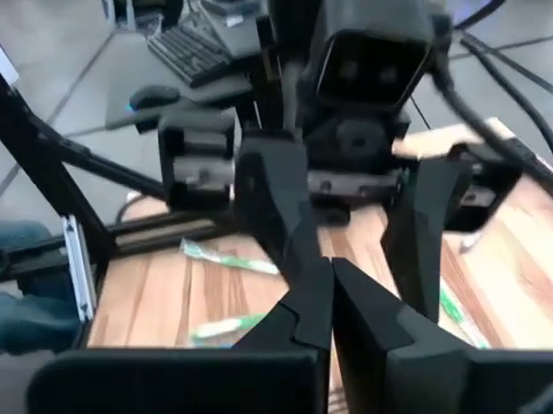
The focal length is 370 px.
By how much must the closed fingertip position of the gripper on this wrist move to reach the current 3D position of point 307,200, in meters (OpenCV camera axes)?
(-0.003, -0.022, 0.047)

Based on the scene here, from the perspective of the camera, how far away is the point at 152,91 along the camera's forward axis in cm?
88.9

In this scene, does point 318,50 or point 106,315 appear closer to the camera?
point 318,50

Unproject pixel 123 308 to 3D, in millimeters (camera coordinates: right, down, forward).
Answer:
(-223, 150, 558)

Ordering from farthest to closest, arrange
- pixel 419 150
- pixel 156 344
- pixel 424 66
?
pixel 419 150 → pixel 156 344 → pixel 424 66

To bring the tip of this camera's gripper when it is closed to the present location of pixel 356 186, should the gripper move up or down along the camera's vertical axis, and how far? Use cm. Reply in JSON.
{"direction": "up", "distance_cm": 2.9}

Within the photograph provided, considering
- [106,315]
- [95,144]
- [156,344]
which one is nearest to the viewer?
[156,344]

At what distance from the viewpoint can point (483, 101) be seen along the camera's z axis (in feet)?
7.633

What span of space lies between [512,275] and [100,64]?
4.204m

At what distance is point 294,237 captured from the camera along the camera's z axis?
145 mm

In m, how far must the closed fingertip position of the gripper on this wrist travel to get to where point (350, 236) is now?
0.486

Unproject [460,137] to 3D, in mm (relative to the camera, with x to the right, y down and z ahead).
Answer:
(359, -136, 712)

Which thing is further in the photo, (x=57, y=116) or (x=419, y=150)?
(x=57, y=116)

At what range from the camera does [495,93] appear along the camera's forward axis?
7.819 feet

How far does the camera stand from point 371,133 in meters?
0.185

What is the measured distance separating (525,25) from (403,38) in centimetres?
384.9

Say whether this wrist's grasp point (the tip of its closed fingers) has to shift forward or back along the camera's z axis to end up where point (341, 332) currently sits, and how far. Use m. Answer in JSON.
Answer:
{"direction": "back", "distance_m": 0.021}

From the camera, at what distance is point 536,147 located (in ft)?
6.288

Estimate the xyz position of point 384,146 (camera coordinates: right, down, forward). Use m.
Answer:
(0.055, -0.031, 0.187)

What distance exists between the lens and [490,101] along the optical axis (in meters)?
2.314

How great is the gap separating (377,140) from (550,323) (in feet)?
1.322

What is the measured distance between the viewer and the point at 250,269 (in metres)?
0.568

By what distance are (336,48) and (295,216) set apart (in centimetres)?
7.3

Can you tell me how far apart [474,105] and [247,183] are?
258.3 centimetres

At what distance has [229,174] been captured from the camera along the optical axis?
0.184 meters

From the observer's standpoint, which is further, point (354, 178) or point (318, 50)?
point (354, 178)

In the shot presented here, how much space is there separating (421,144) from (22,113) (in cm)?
64.0
